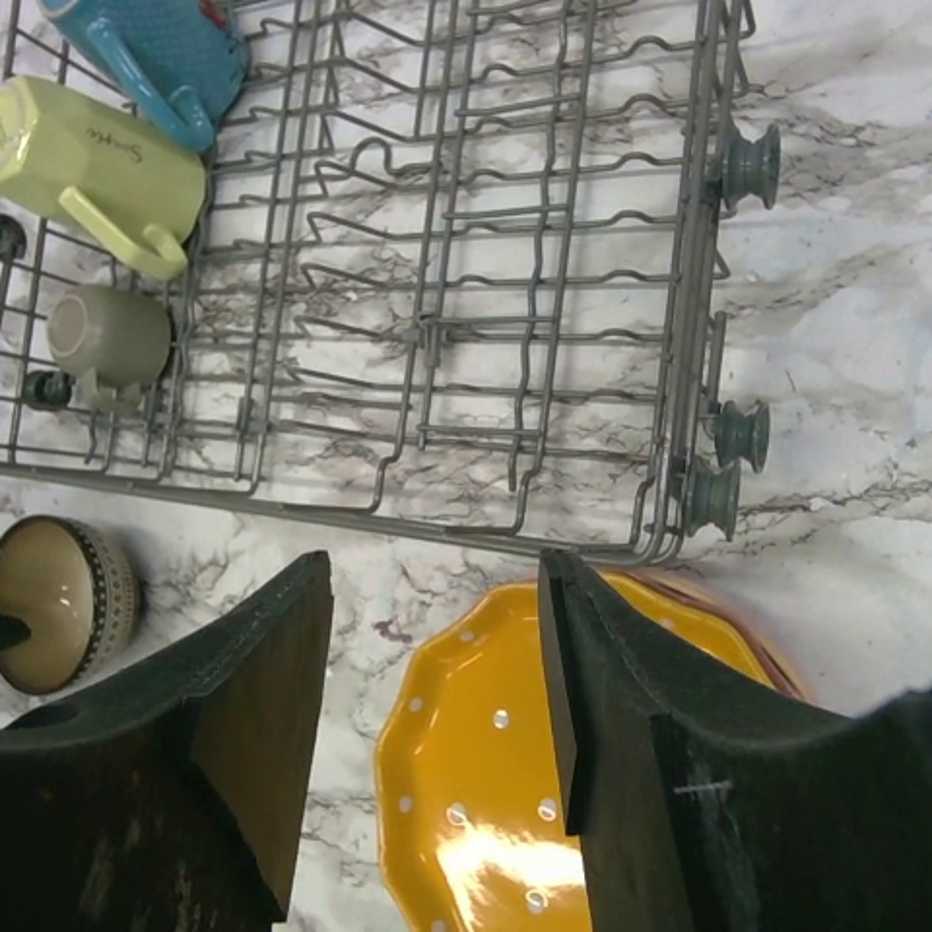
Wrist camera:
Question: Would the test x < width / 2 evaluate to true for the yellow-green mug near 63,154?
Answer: yes

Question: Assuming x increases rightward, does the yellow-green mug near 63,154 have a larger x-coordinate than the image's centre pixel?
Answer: no

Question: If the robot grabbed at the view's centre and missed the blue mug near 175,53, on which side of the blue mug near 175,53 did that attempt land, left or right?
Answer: right

